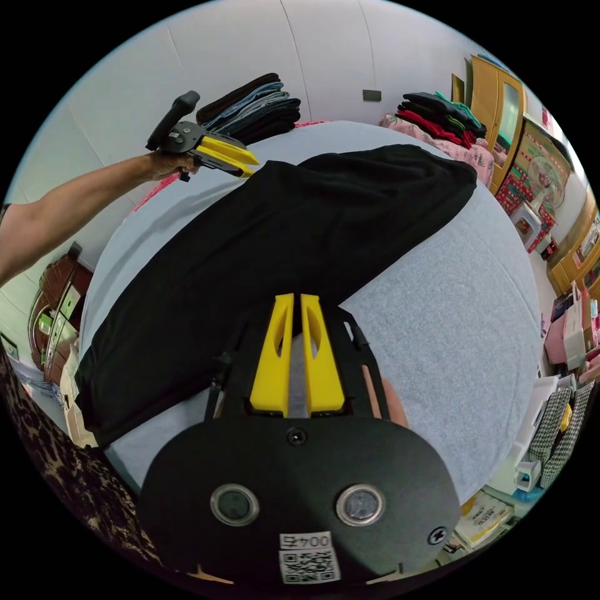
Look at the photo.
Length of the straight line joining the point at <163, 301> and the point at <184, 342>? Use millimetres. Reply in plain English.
Just about 88 millimeters.
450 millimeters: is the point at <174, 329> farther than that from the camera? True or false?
false
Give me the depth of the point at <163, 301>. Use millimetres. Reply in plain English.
About 224 millimeters.
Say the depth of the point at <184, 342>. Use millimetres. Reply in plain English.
I'd estimate 195 millimeters.
